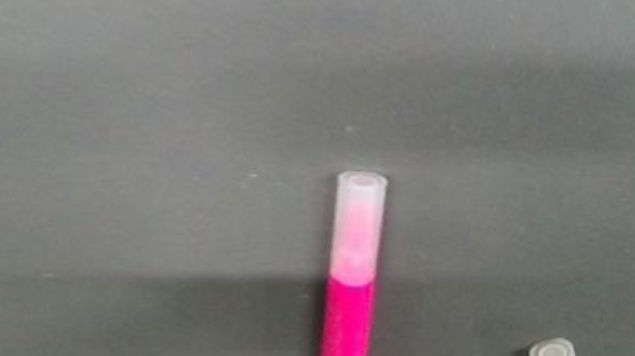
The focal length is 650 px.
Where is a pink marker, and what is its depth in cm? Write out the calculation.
Position in the image: (360, 192)
Edge pixels: (324, 337), (369, 342)
Size in pixels = √((369 − 324)² + (342 − 337)²) = 45 px
Actual size ≈ 1.6 cm
Depth = focal length × actual size / size in pixels = 650 × 1.6 / 45 = 23.1 cm
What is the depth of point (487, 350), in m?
0.24
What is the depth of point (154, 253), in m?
0.23
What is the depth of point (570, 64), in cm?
20.6
